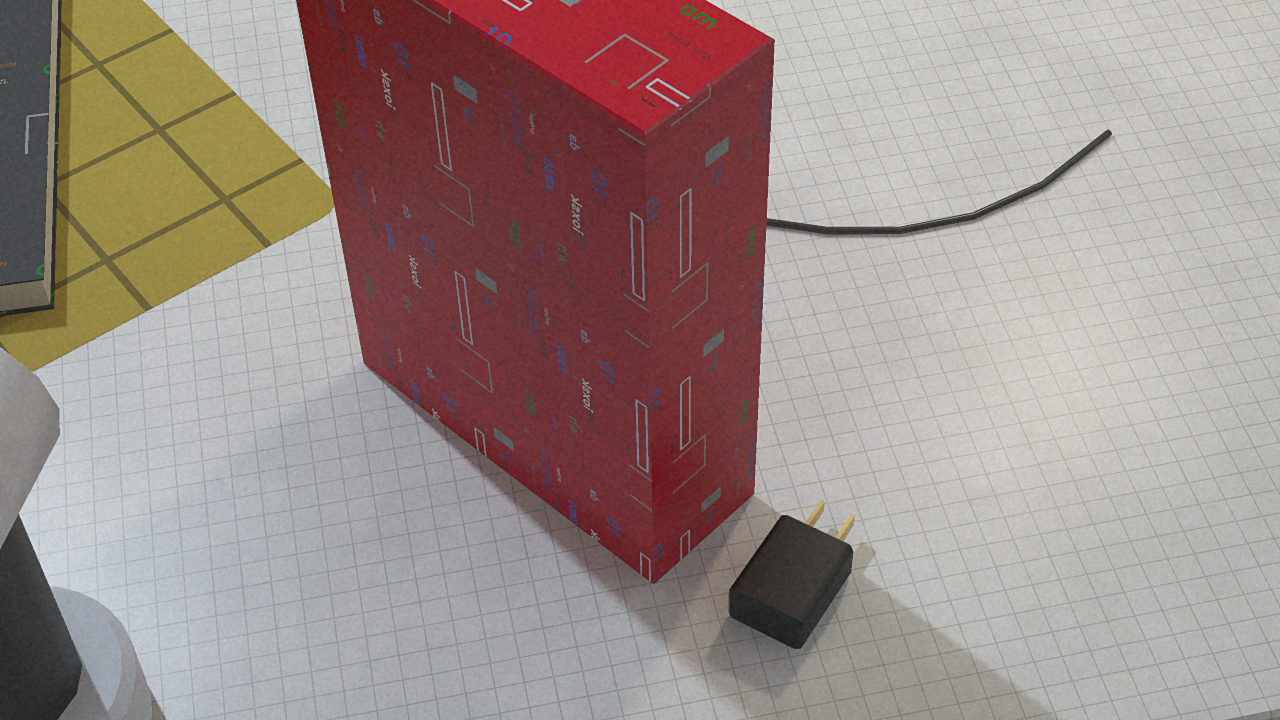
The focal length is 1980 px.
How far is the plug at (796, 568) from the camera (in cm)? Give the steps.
Real size ≈ 3.2 cm
Edges: (760, 545), (836, 594)
Apparent size = √((836 - 760)² + (594 - 545)²) = 90 px
Depth = focal length × real size / apparent size = 1980 × 3.2 / 90 = 70.4 cm
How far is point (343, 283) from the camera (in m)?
0.837
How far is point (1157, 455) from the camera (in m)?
0.769
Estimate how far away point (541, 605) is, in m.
0.728
